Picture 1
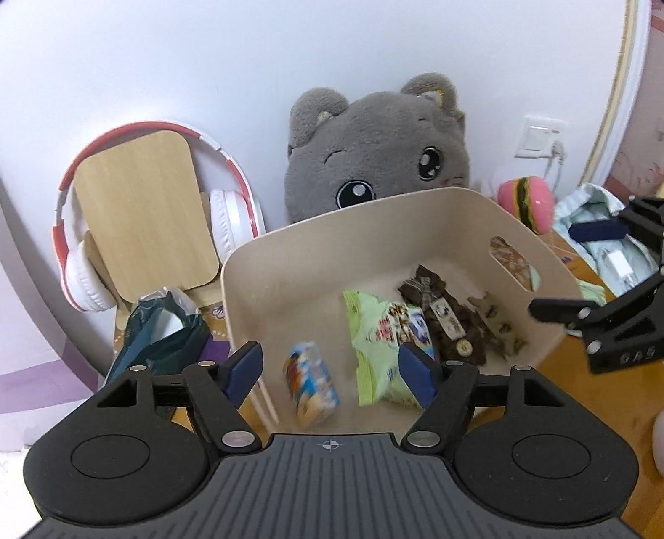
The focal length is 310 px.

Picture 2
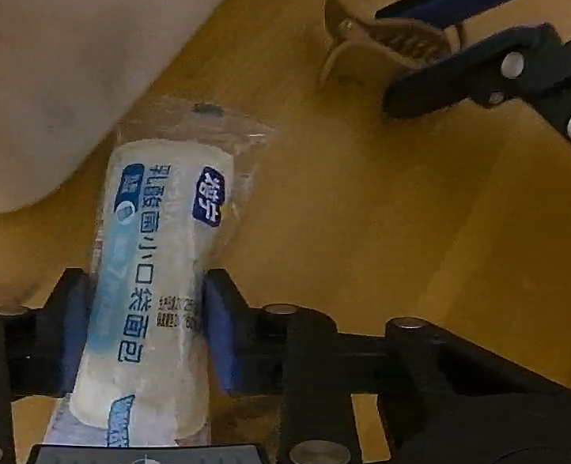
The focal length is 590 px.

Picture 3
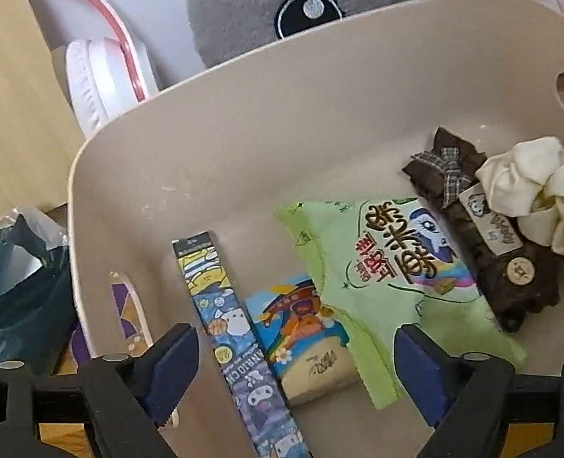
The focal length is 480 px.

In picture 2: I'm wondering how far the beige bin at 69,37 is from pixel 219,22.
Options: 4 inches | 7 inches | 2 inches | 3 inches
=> 4 inches
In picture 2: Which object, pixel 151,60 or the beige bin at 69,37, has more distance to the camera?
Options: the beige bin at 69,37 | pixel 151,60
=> pixel 151,60
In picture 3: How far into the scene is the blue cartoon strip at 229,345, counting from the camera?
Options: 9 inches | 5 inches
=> 9 inches
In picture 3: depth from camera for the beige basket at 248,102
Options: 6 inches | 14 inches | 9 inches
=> 9 inches
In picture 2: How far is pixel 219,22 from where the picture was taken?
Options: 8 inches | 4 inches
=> 8 inches
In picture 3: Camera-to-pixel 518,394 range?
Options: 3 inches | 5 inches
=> 3 inches
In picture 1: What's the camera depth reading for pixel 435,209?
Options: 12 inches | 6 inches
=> 12 inches
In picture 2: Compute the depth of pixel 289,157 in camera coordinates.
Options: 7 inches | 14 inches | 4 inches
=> 7 inches
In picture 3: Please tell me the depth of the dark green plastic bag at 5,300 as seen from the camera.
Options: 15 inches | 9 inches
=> 9 inches
